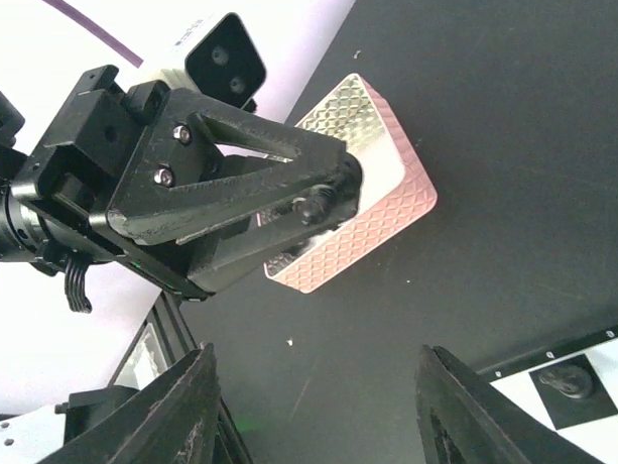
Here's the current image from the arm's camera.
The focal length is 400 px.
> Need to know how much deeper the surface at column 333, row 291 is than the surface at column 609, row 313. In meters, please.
~0.164 m
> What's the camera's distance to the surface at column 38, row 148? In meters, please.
~0.135 m
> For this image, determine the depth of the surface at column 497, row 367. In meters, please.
~0.241 m
